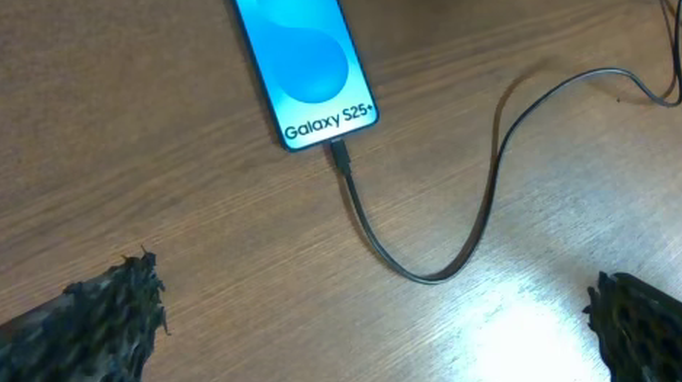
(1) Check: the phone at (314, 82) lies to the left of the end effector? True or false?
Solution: True.
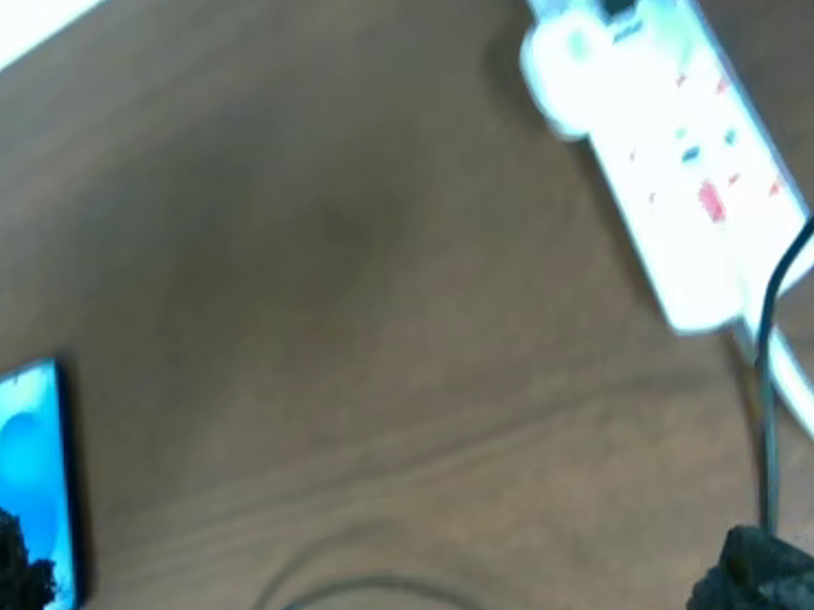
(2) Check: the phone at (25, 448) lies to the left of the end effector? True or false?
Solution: True.
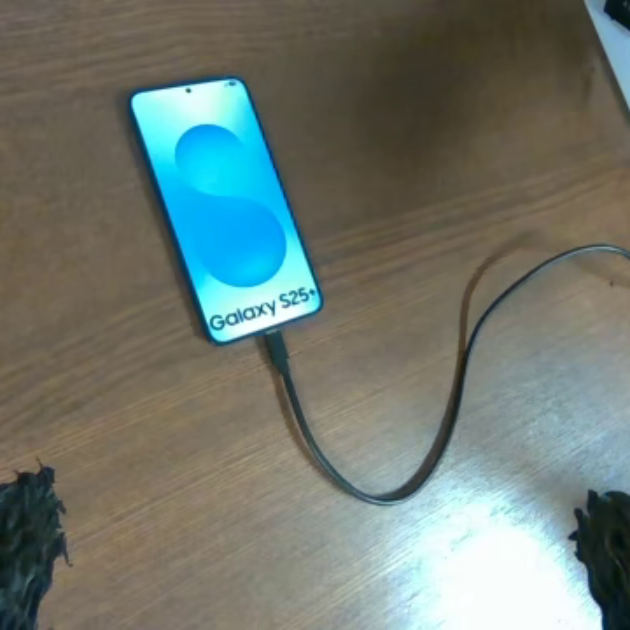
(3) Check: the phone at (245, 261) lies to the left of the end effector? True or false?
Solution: True.
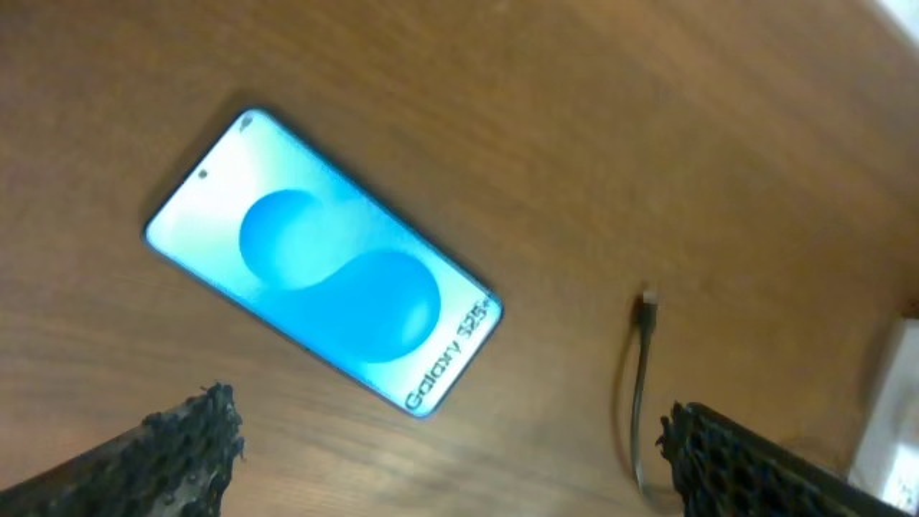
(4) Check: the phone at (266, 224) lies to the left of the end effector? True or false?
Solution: True.
